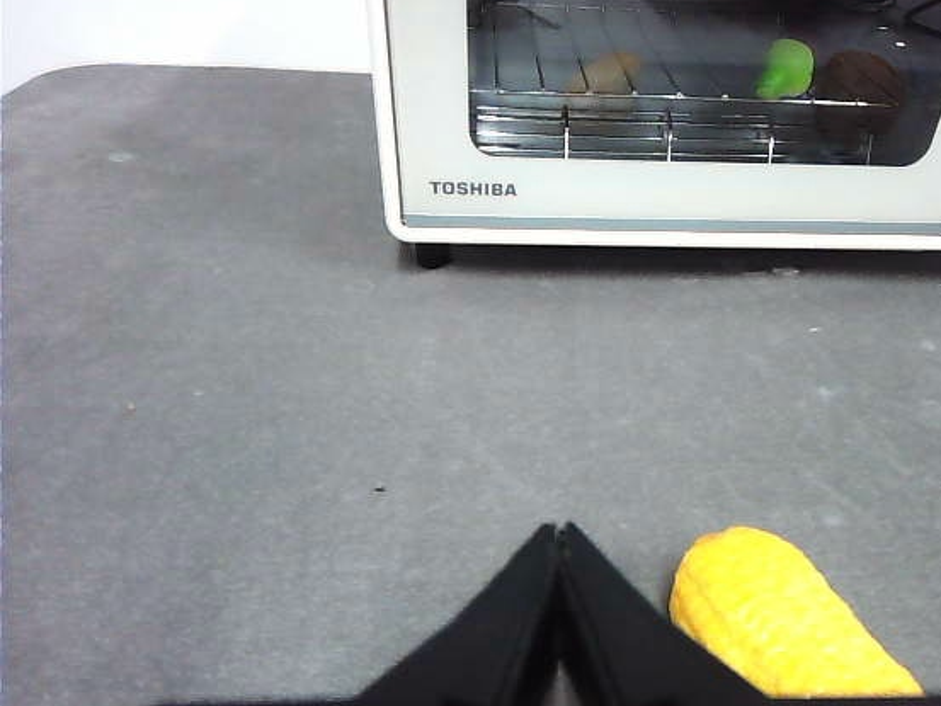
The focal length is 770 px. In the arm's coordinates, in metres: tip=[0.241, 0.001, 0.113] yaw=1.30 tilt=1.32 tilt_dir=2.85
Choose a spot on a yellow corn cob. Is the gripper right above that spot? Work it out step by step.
Yellow corn cob: at (773, 613)
Spot straight below the gripper: below the picture
Gap right in the picture ≈ 0.060 m
Gap up in the picture ≈ 0.049 m
Picture right, in the arm's axes = (cos(yaw), sin(yaw)) = (cos(1.30), sin(1.30)) = (0.267, 0.964)
Picture up, in the arm's axes = (-sin(yaw), cos(yaw)) = (-0.964, 0.267)
Move = gap right × picture right + gap up × picture up = 0.060 × (0.267, 0.964) + 0.049 × (-0.964, 0.267) = (-0.031, 0.071) m
Target = tip + move = (0.241, 0.001) + (-0.031, 0.071) = (0.210, 0.072) m
Distance to move = √((-0.031)² + 0.071²) = 0.077 m
Lined up (within 0.02 m)? 0.077 ≥ 0.02, so no
